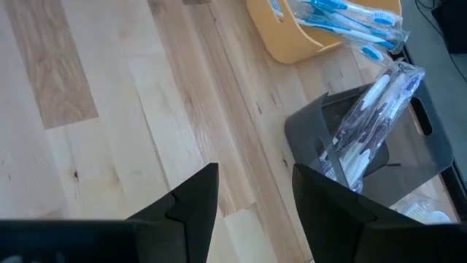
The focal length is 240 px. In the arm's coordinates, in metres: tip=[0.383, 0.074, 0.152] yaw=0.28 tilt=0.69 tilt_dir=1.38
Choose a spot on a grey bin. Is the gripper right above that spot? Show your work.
Grey bin: at (309, 136)
Where the gripper would land: (191, 183)
Offset right in the image ≈ 0.127 m
Offset up in the image ≈ 0.054 m
Image right, in the arm's axes = (cos(yaw), sin(yaw)) = (cos(0.28), sin(0.28)) = (0.961, 0.276)
Image up, in the arm's axes = (-sin(yaw), cos(yaw)) = (-0.276, 0.961)
Move = offset right × image right + offset up × image up = 0.127 × (0.961, 0.276) + 0.054 × (-0.276, 0.961) = (0.107, 0.087) m
Target = tip + move = (0.383, 0.074) + (0.107, 0.087) = (0.490, 0.161) m
Distance to move = √(0.107² + 0.087²) = 0.138 m
Lined up (within 0.02 m)? 0.138 ≥ 0.02, so no
